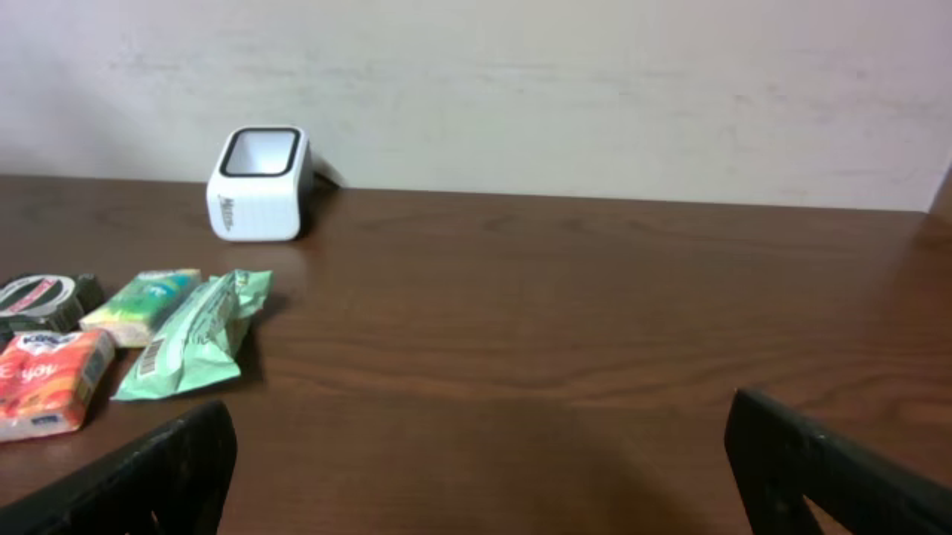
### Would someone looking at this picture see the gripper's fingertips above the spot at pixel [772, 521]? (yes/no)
yes

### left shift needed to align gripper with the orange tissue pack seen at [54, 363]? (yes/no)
yes

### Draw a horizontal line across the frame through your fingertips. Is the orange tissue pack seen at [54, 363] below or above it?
above

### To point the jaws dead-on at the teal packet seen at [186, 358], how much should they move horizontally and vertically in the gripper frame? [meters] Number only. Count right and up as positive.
-0.178, -0.105

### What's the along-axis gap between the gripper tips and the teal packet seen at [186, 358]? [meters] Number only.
0.174

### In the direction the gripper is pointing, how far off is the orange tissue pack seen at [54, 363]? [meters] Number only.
0.170

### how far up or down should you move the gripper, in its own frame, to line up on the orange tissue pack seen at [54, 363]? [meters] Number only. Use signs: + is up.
-0.107

